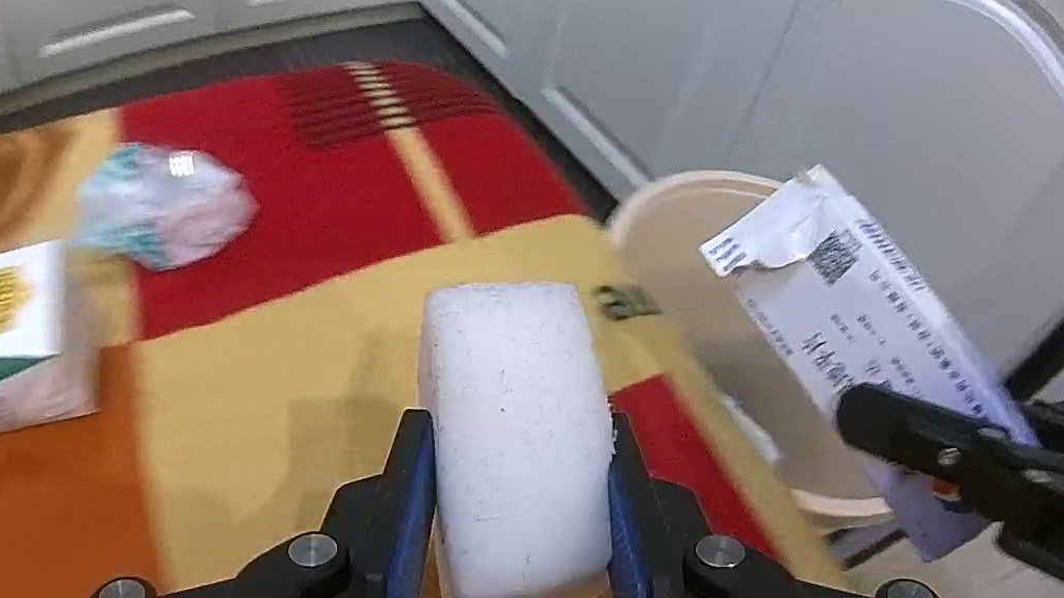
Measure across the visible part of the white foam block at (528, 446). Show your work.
Real size ≈ 2.9 cm
Endpoints: (435, 458), (612, 437)
Size in the image = √((612 - 435)² + (458 - 437)²) = 178 px
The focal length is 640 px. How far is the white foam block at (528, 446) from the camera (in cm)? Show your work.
Depth = focal length × real size / size in the image = 640 × 2.9 / 178 = 10.4 cm
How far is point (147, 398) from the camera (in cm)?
18.0
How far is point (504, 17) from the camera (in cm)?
112.7
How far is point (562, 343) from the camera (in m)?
0.11
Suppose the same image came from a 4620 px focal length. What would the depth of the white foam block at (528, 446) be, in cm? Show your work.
Depth = focal length × real size / size in the image = 4620 × 2.9 / 178 = 75.3 cm
